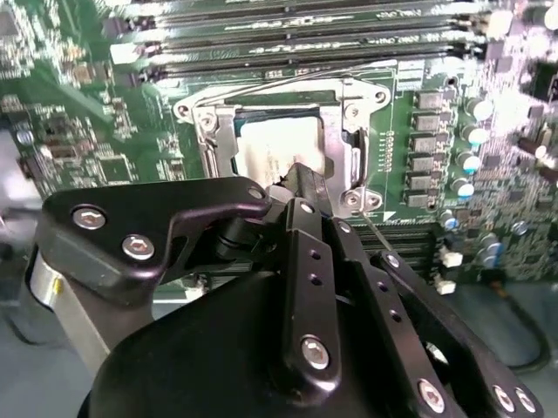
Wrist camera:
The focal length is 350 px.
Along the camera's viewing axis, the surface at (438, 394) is 7 centimeters out.
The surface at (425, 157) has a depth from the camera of 17 centimeters.
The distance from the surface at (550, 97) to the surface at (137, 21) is 18 centimeters.
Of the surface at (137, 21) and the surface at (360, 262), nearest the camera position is the surface at (360, 262).
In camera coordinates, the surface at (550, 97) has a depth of 15 centimeters.
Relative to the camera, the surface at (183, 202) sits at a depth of 9 centimeters.
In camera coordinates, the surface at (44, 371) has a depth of 19 centimeters.
